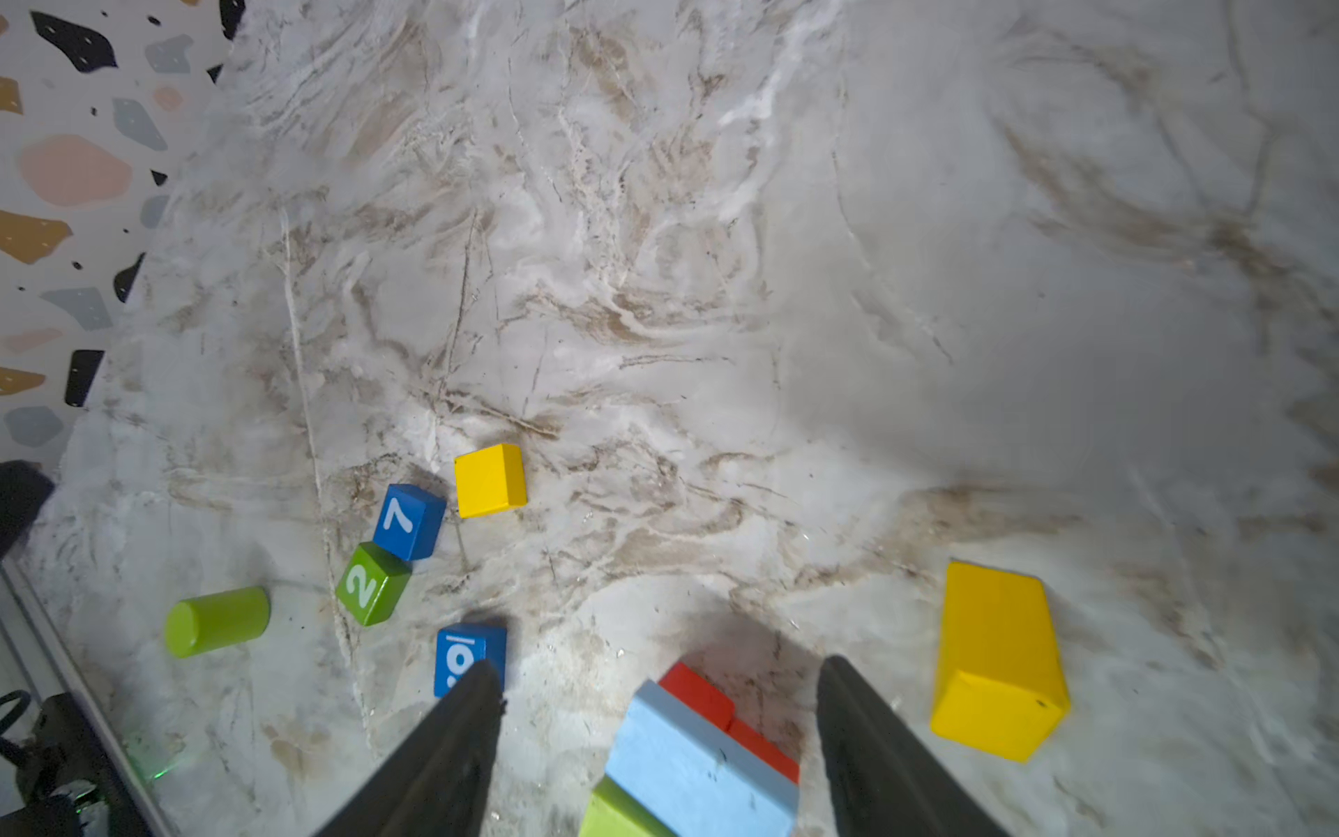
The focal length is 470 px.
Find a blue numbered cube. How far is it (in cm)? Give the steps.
Location: (411, 510)
Edges: (381, 513), (437, 532)
Size in pixels = sqrt((437 - 381)^2 + (532 - 513)^2) = 59 px
Real size: about 3.2 cm
Depth = focal length * real size / size in pixels = 470 * 3.2 / 59 = 25.5 cm
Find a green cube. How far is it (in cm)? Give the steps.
Location: (374, 579)
Edges: (345, 572), (397, 599)
Size in pixels = sqrt((397 - 345)^2 + (599 - 572)^2) = 59 px
Real size: about 3.2 cm
Depth = focal length * real size / size in pixels = 470 * 3.2 / 59 = 25.5 cm
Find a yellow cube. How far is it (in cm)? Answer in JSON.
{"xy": [1001, 695], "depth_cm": 14.3}
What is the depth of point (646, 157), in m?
0.241
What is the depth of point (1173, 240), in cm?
16.4
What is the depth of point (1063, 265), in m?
0.174
